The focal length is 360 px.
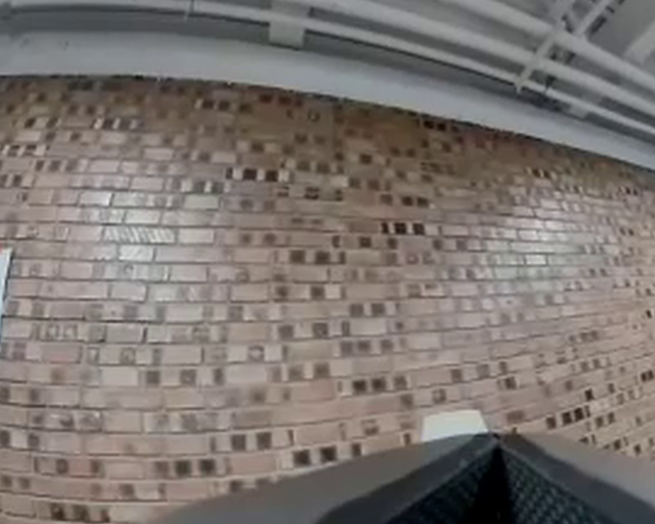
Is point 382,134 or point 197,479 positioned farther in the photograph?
point 382,134

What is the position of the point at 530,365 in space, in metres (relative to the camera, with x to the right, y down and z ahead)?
(0.705, 0.391, 1.154)

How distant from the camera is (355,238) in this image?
4.146ft

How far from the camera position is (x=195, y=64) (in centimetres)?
143.8

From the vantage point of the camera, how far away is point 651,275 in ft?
4.53

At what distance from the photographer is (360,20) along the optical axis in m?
1.41

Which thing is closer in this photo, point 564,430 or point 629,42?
point 564,430

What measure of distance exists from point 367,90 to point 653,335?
1.79 metres

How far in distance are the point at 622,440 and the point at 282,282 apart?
142.7cm

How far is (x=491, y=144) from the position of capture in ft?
5.01

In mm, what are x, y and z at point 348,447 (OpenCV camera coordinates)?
(32, 530, 1019)

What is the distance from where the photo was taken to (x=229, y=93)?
1.41 meters

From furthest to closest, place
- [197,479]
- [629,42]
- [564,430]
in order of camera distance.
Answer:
[629,42]
[564,430]
[197,479]

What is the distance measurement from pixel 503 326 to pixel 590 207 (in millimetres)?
892

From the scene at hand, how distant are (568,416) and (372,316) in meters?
0.83

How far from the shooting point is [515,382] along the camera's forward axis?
112.5 centimetres

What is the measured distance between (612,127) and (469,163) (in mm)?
1317

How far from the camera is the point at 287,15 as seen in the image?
128.2 cm

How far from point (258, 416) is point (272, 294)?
1.150 ft

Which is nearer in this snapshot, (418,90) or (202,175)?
(202,175)

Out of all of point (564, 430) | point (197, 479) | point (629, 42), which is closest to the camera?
point (197, 479)

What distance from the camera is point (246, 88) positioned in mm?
1431

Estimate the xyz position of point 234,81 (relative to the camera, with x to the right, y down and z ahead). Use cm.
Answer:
(-40.1, -69.3, 143.4)
